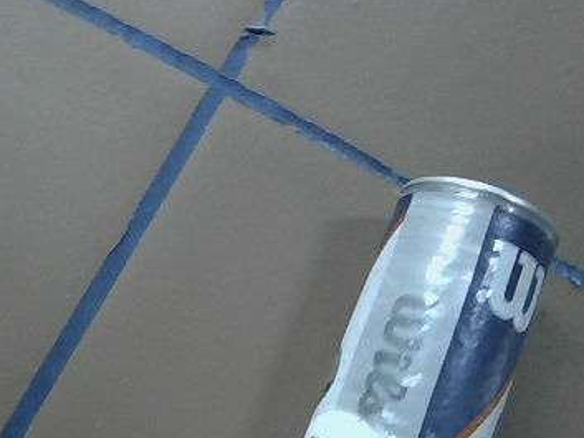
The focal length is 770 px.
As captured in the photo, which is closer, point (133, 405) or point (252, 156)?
point (133, 405)

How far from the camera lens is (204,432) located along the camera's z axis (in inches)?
14.03

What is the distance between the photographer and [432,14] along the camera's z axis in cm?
43.7

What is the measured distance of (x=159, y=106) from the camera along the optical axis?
0.40m

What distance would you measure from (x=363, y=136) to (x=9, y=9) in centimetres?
19.7

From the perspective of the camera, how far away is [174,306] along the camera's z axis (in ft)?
1.21

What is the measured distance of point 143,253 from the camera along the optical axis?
1.228 feet

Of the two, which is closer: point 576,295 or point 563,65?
point 576,295

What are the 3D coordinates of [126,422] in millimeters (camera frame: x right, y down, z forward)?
(-77, 94, 352)

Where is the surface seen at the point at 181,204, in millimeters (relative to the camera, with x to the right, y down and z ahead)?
(-56, -7, 384)

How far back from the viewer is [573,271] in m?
0.41

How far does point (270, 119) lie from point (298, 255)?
0.243ft

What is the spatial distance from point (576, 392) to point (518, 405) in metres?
0.03

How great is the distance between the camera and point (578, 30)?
0.45 meters

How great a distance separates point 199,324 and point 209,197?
65 mm

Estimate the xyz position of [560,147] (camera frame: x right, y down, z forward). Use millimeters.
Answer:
(145, -38, 426)

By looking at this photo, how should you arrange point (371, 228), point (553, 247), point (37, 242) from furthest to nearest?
point (371, 228)
point (37, 242)
point (553, 247)

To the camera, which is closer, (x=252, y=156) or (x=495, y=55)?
(x=252, y=156)

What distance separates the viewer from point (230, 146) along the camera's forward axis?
39.7 centimetres

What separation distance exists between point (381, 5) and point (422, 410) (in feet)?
0.76

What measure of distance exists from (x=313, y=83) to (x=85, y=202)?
0.445 feet

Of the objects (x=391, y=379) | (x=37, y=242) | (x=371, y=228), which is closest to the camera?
(x=391, y=379)

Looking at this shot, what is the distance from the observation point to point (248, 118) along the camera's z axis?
403mm
